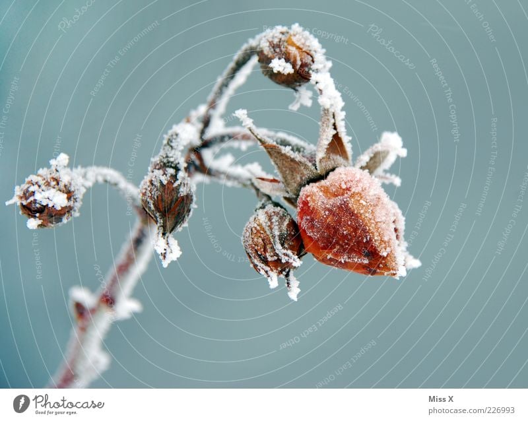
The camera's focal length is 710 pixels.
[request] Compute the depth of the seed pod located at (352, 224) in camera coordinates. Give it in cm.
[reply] 12.9
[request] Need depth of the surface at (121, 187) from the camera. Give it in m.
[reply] 0.155
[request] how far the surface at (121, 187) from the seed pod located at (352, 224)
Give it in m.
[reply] 0.054
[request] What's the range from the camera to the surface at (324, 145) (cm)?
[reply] 14.0
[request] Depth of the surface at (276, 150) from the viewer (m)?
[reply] 0.140
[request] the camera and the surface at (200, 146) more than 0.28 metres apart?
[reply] No
